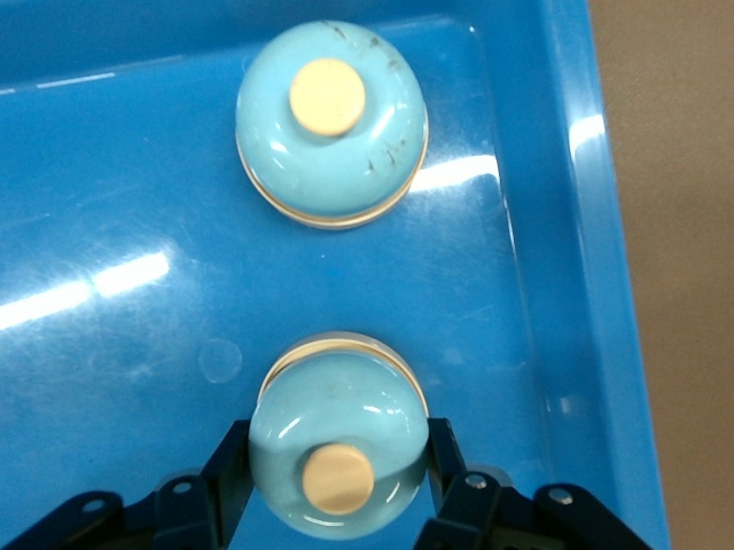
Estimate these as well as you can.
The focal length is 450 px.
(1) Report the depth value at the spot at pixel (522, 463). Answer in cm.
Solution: 16.5 centimetres
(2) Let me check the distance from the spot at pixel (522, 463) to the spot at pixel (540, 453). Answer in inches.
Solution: 0.3 inches
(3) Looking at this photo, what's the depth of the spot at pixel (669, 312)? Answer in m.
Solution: 0.168 metres
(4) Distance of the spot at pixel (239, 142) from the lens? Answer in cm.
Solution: 13.7 centimetres
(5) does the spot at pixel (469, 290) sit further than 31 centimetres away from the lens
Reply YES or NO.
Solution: NO
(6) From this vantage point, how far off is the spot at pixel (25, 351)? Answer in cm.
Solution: 16.0 centimetres
